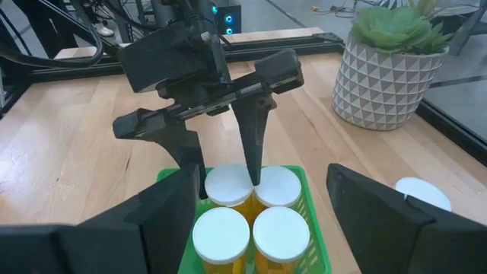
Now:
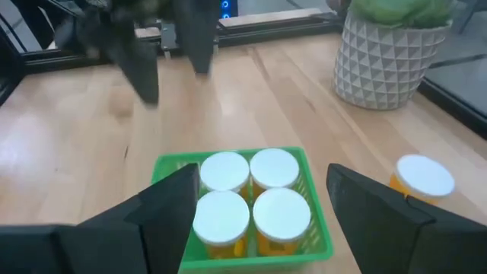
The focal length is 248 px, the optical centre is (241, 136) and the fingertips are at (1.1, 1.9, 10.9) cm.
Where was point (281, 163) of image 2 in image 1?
[283, 181]
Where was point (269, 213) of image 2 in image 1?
[269, 232]
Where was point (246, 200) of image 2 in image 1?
[247, 219]
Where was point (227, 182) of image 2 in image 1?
[229, 198]
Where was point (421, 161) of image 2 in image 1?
[420, 184]
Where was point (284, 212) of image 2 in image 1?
[284, 232]
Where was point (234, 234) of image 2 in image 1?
[234, 253]
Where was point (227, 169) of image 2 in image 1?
[229, 184]
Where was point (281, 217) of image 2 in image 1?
[281, 236]
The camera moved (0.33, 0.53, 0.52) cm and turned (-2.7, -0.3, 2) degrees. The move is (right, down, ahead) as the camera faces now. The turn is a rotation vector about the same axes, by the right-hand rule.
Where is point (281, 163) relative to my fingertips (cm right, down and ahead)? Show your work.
Match in image 1: (283, 181)
Lens distortion: small
Corrected for the turn = (283, 181) rotated by (2.7, 0.3, -2) degrees = (285, 168)
Shift in y = 168 − 163 = 5 px, too small to triangulate
Estimated depth ≈ 22.9 cm
Right of the camera = (x − centre x) × depth ÷ focal length = (281 − 241) × 22.9 ÷ 248 = 3.7 cm
Down from the camera = (y − centre y) × depth ÷ focal length = (163 − 136) × 22.9 ÷ 248 = 2.5 cm
From the fingertips = (right, down, depth) − fingertips = (3.7, 2.5, 22.9) − (1.1, 1.9, 10.9) = (2.6, 0.6, 12.0) cm
Between the fingers? no
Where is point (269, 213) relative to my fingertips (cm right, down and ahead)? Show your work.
Match in image 1: (269, 232)
Lens distortion: small
Corrected for the turn = (269, 232) rotated by (2.7, 0.3, -2) degrees = (273, 218)
Shift in y = 218 − 213 = 5 px, too small to triangulate
Estimated depth ≈ 19.1 cm
Right of the camera = (x − centre x) × depth ÷ focal length = (269 − 241) × 19.1 ÷ 248 = 2.2 cm
Down from the camera = (y − centre y) × depth ÷ focal length = (213 − 136) × 19.1 ÷ 248 = 5.9 cm
From the fingertips = (right, down, depth) − fingertips = (2.2, 5.9, 19.1) − (1.1, 1.9, 10.9) = (1.1, 4.0, 8.2) cm
Between the fingers? no
